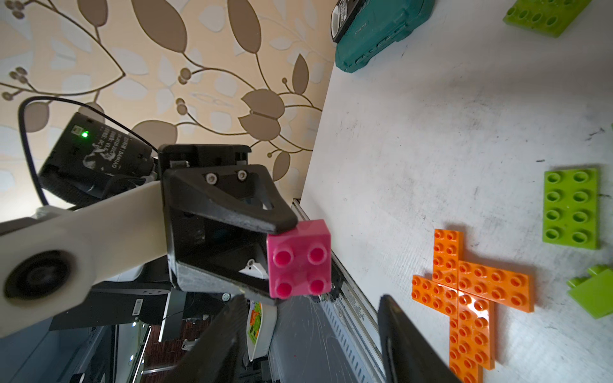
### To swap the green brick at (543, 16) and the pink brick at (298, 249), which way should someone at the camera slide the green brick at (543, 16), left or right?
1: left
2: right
1

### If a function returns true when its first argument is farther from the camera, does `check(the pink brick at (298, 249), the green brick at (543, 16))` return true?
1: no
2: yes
1

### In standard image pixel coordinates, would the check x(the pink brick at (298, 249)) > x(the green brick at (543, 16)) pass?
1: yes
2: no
2

